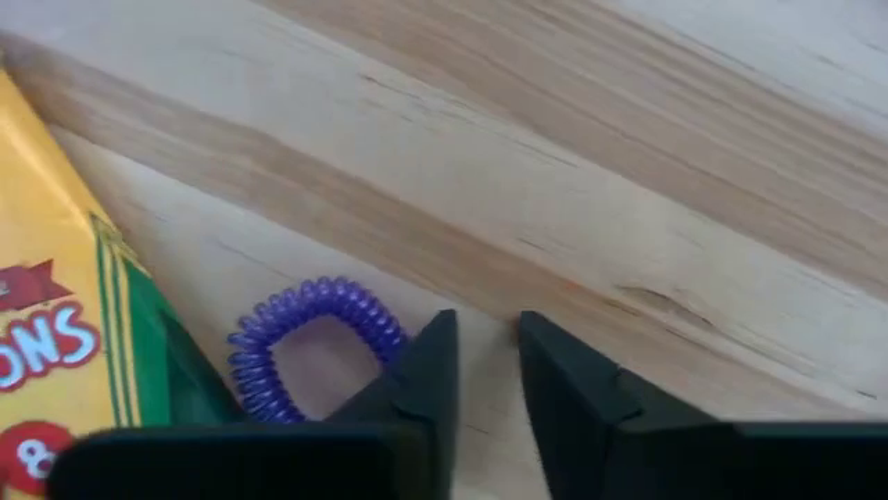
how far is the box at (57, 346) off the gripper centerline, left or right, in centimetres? left: 9.5
